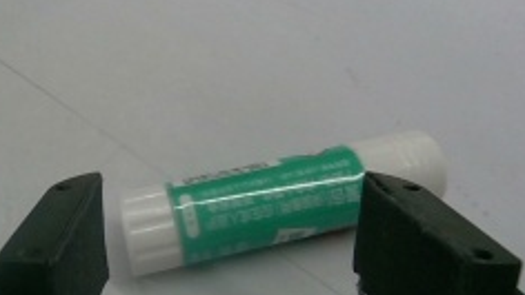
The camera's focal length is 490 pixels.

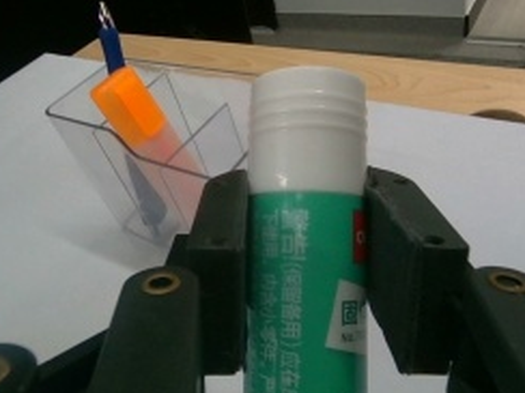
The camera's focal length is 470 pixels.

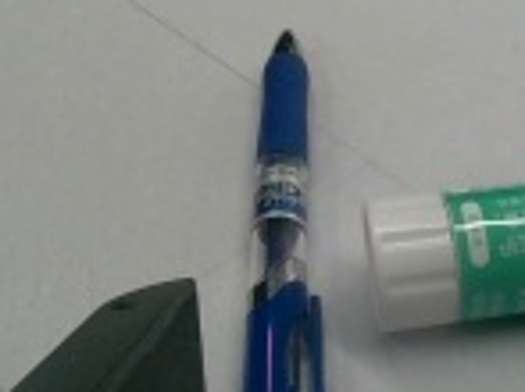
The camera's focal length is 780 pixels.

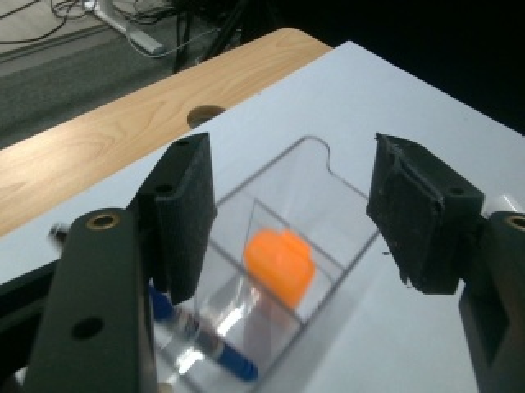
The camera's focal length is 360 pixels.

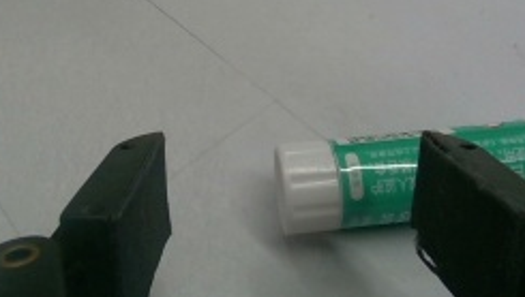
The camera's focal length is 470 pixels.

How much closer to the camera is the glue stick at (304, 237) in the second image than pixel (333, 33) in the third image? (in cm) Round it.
14 cm.
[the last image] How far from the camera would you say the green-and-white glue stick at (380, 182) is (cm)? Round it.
Around 12 cm.
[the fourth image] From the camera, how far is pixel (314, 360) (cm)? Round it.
Around 22 cm.
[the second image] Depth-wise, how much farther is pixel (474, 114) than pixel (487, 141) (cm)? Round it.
Around 5 cm.
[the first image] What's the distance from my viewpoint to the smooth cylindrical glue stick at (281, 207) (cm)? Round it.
Around 14 cm.
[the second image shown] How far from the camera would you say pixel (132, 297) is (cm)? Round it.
Around 7 cm.
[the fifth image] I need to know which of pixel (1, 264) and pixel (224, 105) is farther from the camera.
Pixel (224, 105).
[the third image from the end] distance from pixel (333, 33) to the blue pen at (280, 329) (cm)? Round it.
Around 11 cm.
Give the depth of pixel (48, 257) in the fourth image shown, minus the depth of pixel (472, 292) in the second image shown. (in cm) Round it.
16 cm.
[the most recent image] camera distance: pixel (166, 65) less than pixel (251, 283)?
No.
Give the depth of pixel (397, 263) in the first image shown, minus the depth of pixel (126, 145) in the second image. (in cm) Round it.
-15 cm.
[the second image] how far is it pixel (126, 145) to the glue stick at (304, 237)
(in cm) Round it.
Around 17 cm.
